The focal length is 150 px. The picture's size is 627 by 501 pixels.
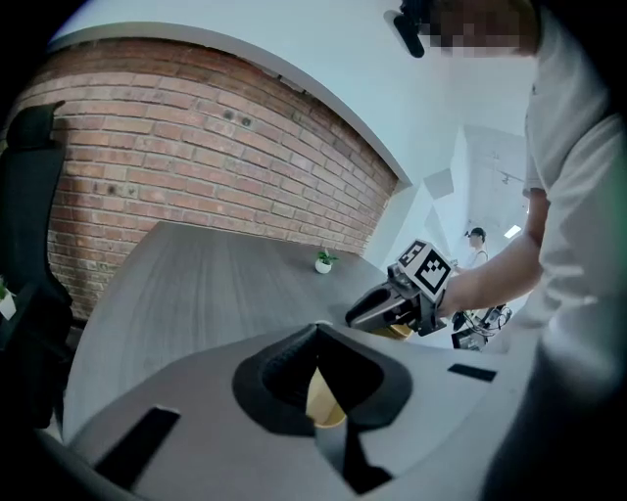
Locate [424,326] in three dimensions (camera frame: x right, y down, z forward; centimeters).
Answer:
(19.2, 12.8, 20.2)

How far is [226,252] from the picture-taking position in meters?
0.433

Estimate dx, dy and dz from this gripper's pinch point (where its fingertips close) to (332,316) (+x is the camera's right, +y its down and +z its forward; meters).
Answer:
(0.042, 0.113, 0.248)

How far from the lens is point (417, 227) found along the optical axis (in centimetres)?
111.1

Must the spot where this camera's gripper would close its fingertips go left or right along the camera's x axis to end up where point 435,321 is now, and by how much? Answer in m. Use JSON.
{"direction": "right", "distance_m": 0.206}

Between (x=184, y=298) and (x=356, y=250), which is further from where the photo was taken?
(x=356, y=250)

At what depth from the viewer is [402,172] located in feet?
2.705

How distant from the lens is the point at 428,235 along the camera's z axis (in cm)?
191.5

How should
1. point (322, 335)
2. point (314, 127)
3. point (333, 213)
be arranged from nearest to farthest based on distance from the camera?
point (322, 335)
point (314, 127)
point (333, 213)

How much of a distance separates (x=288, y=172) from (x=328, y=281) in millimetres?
498

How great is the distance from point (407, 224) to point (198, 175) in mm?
1271

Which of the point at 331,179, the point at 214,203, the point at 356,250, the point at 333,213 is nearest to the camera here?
the point at 214,203

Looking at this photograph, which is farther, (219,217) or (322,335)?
(219,217)

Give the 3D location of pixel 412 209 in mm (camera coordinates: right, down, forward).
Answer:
(739, -312, 949)

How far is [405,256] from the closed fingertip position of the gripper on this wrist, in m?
0.208

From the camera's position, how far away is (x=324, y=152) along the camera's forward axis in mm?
640

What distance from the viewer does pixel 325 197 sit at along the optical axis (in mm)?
768

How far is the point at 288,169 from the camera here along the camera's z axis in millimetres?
601

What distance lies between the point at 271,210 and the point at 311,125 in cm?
43.5

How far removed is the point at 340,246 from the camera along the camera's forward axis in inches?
39.88

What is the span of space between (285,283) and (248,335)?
204 millimetres

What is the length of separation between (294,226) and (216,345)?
0.639 metres

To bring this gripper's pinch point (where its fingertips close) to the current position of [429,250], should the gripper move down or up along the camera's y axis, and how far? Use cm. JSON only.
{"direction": "up", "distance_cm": 5.6}

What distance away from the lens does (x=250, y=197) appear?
0.575 m

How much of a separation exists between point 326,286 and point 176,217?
24.91 inches

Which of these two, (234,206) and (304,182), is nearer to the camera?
(234,206)

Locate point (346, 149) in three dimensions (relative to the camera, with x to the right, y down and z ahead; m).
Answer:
(0.178, -0.551, 0.685)
